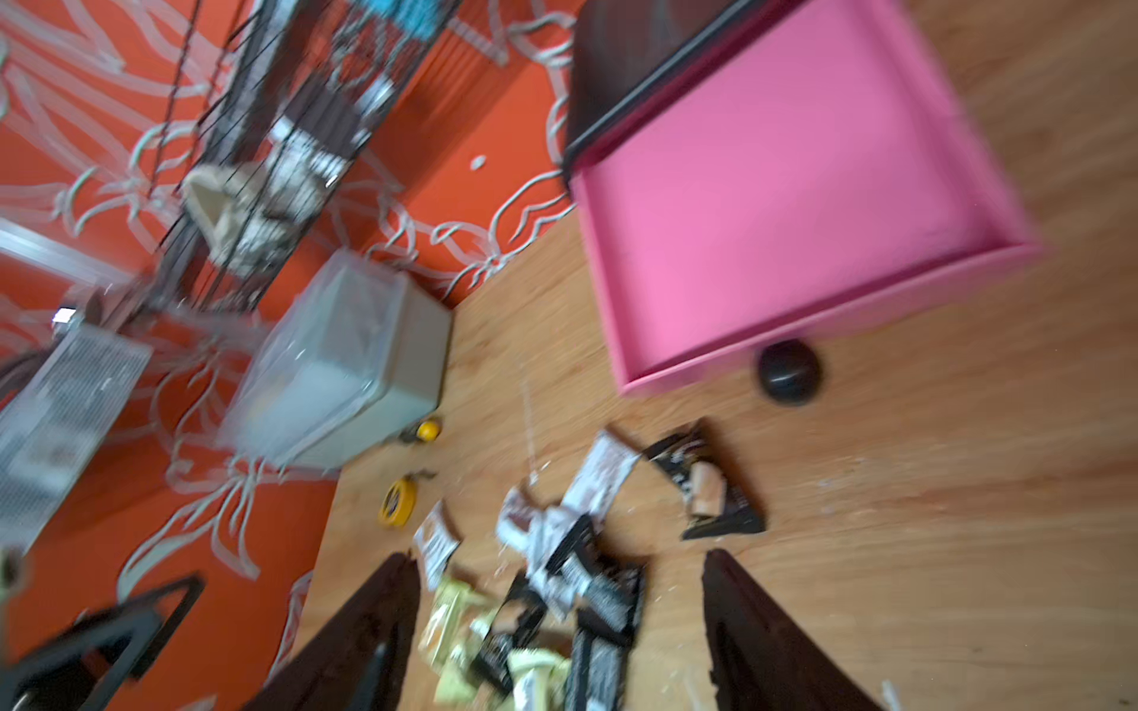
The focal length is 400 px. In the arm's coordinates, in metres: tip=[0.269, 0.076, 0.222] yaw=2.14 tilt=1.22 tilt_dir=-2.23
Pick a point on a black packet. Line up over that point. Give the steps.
Black packet: at (681, 448)
Spot straight below the gripper: (815, 623)
Error right in the picture ≈ -0.049 m
Error up in the picture ≈ 0.101 m
Picture right, in the arm's axes = (cos(yaw), sin(yaw)) = (cos(2.14), sin(2.14)) = (-0.539, 0.842)
Picture up, in the arm's axes = (-sin(yaw), cos(yaw)) = (-0.842, -0.539)
Move = error right * picture right + error up * picture up = -0.049 * (-0.539, 0.842) + 0.101 * (-0.842, -0.539) = (-0.059, -0.096) m
Target = tip + move = (0.269, 0.076) + (-0.059, -0.096) = (0.210, -0.020) m
Distance to move = sqrt((-0.059)^2 + (-0.096)^2) = 0.113 m
Lined up to begin with (within 0.02 m)? 0.113 >= 0.02, so no
